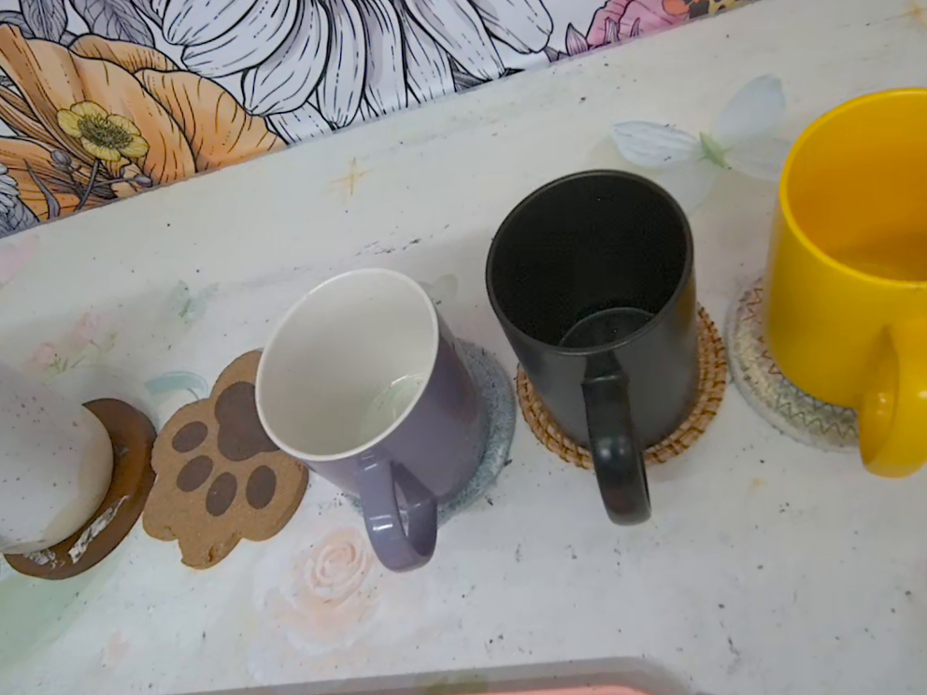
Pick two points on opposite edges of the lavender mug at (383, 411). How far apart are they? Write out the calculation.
Actual span ≈ 7.3 cm
Edge pixels: (316, 472), (455, 348)
Span in pixels = √((455 − 316)² + (472 − 348)²) = 186 px
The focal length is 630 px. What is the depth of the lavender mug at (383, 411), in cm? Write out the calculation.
Distance = focal length × actual span ÷ span in pixels = 630 × 7.3 ÷ 186 = 24.7 cm
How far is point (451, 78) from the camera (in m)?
0.497
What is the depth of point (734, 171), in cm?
36.6
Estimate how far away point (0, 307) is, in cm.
52.9
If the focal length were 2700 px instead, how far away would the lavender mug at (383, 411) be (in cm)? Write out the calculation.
Distance = focal length × actual span ÷ span in pixels = 2700 × 7.3 ÷ 186 = 106.0 cm
